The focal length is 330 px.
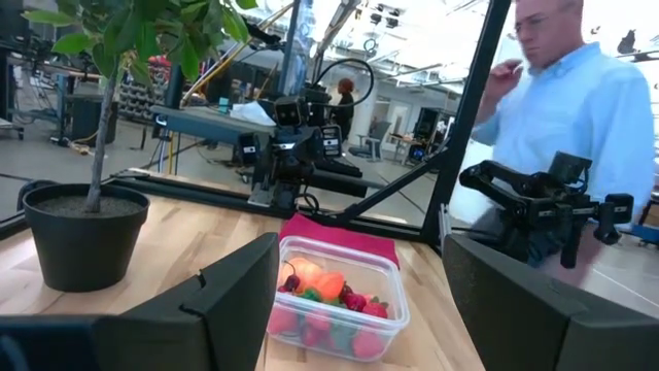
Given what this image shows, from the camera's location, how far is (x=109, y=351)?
0.121ft

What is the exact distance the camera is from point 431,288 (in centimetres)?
59.1

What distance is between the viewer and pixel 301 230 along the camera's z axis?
690mm

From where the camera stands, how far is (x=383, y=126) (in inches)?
178.08

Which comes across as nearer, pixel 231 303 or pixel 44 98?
pixel 231 303

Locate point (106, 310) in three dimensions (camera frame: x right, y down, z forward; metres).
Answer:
(-0.247, 0.134, 0.361)

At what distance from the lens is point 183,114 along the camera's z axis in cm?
102.8

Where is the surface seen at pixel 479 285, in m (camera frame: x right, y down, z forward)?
(0.037, 0.025, 0.084)

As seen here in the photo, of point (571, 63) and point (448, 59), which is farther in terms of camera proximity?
point (448, 59)

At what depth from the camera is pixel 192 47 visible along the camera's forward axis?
351 mm

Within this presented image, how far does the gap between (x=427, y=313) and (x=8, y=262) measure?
0.555 m

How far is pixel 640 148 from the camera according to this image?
0.687 metres

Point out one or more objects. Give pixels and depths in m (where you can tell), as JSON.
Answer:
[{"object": "light blue shirt", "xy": [577, 113], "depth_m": 0.755}, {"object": "tupperware", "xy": [340, 299]}]

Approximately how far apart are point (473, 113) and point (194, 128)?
80.0cm

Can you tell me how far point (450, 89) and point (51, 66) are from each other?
175.11 inches

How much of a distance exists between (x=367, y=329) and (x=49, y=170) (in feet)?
10.797

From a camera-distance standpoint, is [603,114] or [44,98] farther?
[44,98]

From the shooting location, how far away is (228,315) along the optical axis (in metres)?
0.067
